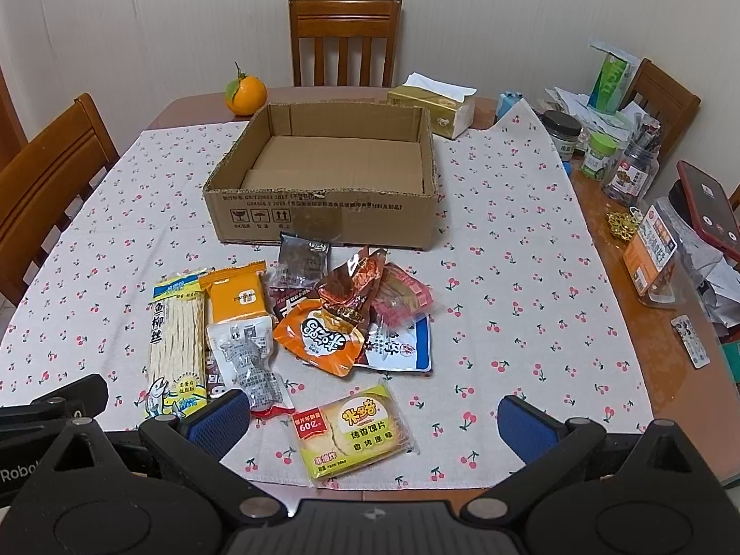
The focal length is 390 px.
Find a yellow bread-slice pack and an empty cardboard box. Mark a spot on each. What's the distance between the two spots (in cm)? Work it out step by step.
Yellow bread-slice pack: at (354, 429), depth: about 29.2 cm
Empty cardboard box: at (325, 215), depth: about 40.0 cm
Difference across the image: about 19.6 cm
Depth difference = 40.0 - 29.2 = 10.8 cm
Straight-line distance = sqrt(difference across the image^2 + depth difference^2) = sqrt(19.6^2 + 10.8^2) = 22.4 cm
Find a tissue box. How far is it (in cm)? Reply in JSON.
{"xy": [434, 104], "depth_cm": 57.3}
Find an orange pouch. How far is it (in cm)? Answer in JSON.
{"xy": [323, 337], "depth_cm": 34.9}
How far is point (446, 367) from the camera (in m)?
0.351
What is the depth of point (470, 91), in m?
0.608
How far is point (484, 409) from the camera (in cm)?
32.6
